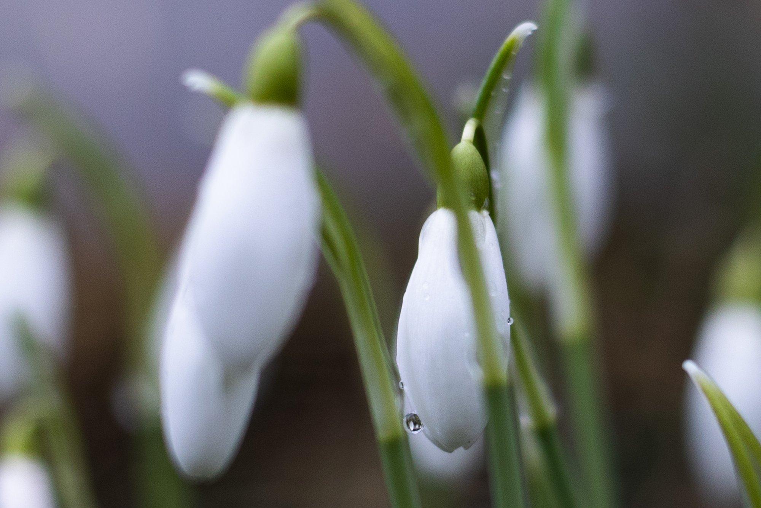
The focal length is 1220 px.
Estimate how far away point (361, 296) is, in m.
0.085
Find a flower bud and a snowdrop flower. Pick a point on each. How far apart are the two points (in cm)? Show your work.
Flower bud: pixel (449, 331), depth ~ 8.1 cm
Snowdrop flower: pixel (242, 263), depth ~ 7.2 cm
Difference in the image plane ~ 1.3 cm
Depth difference = 8.1 - 7.2 = 0.9 cm
Total distance = sqrt(difference in the image plane**2 + depth difference**2) = sqrt(1.3**2 + 0.9**2) = 1.6 cm
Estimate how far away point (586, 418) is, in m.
0.115
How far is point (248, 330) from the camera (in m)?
0.072
